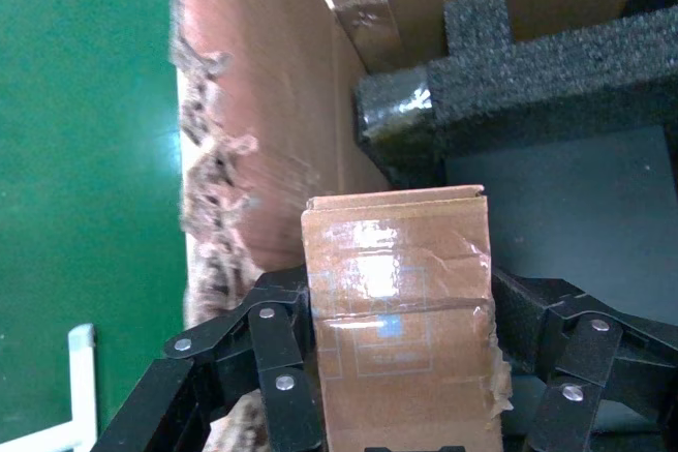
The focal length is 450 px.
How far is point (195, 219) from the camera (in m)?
0.158
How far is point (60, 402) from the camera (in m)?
0.415
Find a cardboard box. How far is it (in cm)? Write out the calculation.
Location: (414, 371)
Edge pixels: (318, 336), (493, 315)
Size in pixels = √((493 − 318)² + (336 − 315)²) = 176 px
True size ≈ 5.6 cm
Depth = focal length × true size ÷ size in pixels = 450 × 5.6 ÷ 176 = 14.3 cm
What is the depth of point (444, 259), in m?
0.140
